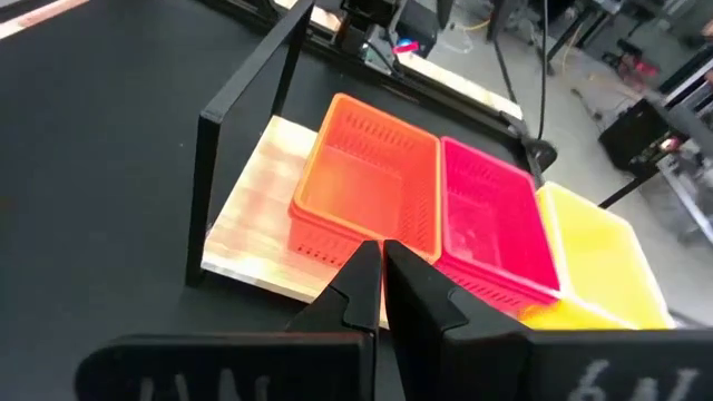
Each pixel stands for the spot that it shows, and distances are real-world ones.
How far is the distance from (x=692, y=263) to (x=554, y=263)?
321.8 centimetres

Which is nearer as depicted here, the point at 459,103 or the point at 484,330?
the point at 484,330

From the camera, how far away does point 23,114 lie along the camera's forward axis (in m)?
0.34

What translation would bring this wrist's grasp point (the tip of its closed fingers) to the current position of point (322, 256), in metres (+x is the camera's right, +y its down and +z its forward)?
(-0.035, 0.029, 0.193)

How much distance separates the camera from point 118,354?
3.3 cm

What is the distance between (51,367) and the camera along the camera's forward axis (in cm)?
23.1

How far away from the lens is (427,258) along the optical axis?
26.2 centimetres

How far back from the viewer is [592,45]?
4339 millimetres

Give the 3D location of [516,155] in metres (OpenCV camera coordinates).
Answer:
(0.306, -0.083, 0.672)

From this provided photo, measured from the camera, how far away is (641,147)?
3.06m

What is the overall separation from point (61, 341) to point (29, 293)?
0.04 meters

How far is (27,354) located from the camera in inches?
9.09

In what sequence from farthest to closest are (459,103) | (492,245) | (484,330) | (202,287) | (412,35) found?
(412,35), (459,103), (492,245), (202,287), (484,330)

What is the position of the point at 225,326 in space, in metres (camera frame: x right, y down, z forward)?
(-0.101, 0.101, 0.287)

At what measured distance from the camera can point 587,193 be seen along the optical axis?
8.800ft

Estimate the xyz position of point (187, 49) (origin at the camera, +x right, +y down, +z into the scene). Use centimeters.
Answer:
(-23.2, -21.2, 50.7)

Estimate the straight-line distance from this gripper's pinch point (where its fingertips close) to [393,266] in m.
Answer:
0.02

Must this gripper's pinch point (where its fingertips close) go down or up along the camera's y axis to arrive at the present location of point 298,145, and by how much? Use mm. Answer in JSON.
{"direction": "up", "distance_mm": 78}

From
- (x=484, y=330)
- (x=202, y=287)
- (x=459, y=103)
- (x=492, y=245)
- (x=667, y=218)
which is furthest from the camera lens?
(x=667, y=218)

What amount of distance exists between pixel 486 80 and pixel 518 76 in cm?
86.6

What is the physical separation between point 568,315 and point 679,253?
318.0 cm

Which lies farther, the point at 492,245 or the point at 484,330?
the point at 492,245

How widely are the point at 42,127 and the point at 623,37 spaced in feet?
17.84

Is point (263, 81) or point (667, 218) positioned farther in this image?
point (667, 218)

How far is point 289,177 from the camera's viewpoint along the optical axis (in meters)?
0.36

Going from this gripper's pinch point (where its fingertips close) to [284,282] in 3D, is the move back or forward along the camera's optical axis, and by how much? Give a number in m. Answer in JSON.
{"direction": "forward", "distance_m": 0.178}

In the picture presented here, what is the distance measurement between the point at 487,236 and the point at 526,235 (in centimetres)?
4.4
